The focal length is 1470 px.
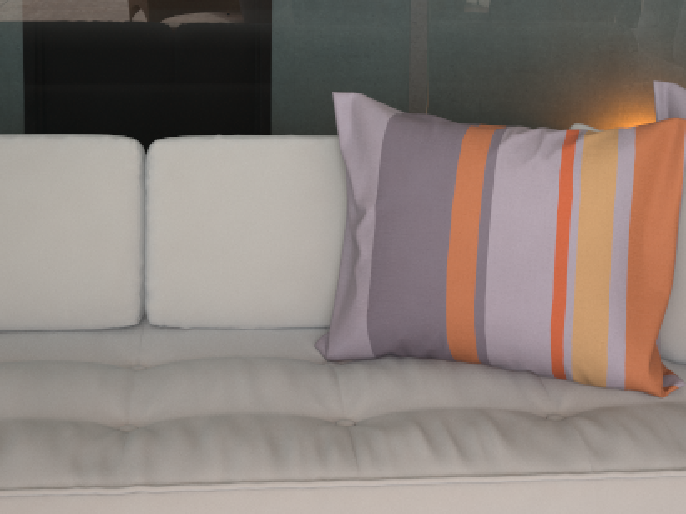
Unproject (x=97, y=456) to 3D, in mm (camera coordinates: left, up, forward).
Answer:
(387, -309, 2419)

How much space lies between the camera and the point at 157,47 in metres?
3.84

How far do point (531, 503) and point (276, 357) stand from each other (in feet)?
2.24

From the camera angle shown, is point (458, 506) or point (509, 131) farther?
point (509, 131)

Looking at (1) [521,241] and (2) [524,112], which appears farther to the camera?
(2) [524,112]

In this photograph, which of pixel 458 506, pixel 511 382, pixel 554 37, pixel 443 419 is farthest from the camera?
pixel 554 37

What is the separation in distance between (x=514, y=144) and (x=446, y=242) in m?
0.22

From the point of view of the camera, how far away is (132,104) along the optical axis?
3879mm

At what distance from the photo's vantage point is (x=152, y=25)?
382 centimetres

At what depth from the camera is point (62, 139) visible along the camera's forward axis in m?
2.99

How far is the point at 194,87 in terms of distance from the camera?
3881 mm

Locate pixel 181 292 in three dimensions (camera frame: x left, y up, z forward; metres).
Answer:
(0.32, -0.07, 2.98)

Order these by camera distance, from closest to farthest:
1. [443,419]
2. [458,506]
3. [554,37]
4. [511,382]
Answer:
[458,506] → [443,419] → [511,382] → [554,37]

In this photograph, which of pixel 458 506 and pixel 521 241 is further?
pixel 521 241

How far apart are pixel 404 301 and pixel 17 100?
60.2 inches

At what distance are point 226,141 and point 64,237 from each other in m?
0.37

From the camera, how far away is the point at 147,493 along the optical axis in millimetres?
2342

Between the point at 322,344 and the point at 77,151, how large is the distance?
0.62m

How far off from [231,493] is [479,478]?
1.26 feet

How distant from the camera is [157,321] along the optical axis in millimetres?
2998

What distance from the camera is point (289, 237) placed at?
118 inches

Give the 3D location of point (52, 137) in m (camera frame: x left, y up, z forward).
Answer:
(0.59, 0.24, 3.00)

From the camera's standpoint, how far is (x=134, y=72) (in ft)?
12.6
